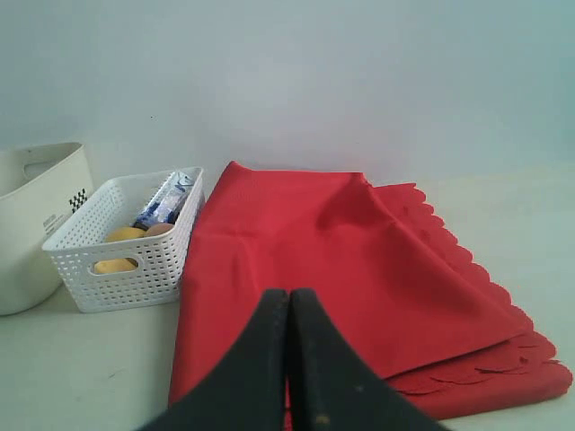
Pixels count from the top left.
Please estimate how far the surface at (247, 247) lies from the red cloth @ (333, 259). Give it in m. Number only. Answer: 0.108
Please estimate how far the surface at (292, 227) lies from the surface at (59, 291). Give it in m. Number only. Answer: 0.303
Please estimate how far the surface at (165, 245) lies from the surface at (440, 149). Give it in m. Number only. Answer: 0.442
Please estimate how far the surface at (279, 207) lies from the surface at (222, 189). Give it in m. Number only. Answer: 0.083
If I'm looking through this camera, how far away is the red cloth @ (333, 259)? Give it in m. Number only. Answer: 0.526
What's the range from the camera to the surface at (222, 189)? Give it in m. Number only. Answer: 0.604
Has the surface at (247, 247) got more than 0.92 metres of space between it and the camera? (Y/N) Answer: N
